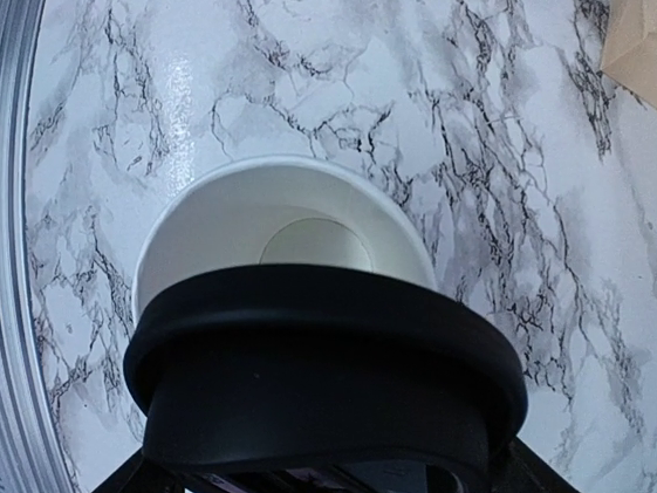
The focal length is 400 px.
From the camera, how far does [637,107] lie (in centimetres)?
19.9

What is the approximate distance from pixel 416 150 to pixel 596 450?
233 mm

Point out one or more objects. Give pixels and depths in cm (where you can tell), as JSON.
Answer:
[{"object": "cup", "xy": [278, 225]}, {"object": "black lid", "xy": [322, 371], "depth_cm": 5.4}]

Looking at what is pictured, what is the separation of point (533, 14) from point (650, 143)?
0.369 ft

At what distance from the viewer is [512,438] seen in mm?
72

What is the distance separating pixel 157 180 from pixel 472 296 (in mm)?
192

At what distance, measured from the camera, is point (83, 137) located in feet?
0.736

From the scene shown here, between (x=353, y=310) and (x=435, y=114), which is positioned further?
(x=435, y=114)

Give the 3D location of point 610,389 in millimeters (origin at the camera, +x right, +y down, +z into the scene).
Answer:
(184, 92, 207)

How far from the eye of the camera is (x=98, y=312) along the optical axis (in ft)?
0.747

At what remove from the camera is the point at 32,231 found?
0.755 feet

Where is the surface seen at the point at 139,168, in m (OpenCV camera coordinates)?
(-0.113, -0.047, 0.222)

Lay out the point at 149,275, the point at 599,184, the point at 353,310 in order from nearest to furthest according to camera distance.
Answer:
the point at 353,310, the point at 149,275, the point at 599,184

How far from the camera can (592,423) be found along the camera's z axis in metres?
0.208

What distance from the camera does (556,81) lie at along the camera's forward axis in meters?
0.203

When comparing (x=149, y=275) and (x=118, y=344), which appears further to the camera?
(x=118, y=344)

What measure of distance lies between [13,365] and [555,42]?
0.446 meters

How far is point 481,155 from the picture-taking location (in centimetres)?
20.8
